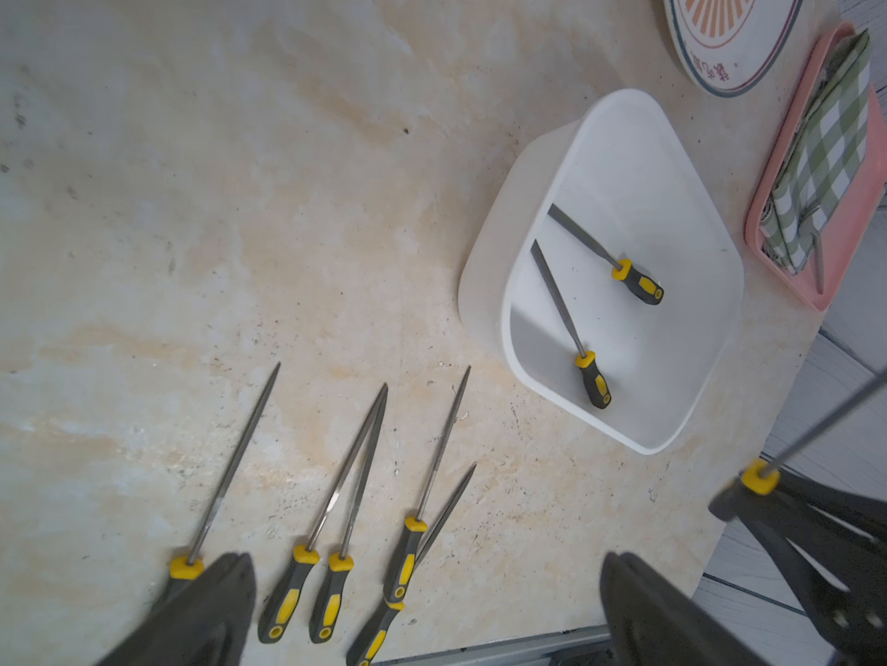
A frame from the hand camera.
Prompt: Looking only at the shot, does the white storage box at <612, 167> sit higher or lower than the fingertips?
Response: higher

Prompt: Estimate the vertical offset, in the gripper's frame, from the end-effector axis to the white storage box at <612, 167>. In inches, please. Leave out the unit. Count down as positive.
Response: -2.9

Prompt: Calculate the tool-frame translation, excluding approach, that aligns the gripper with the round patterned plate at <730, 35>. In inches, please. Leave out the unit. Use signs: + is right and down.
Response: [10.1, -6.4]

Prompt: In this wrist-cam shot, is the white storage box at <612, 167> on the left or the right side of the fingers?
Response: right

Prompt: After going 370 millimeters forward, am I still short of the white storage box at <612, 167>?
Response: no

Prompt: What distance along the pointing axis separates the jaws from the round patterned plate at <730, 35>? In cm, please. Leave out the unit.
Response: 31.0

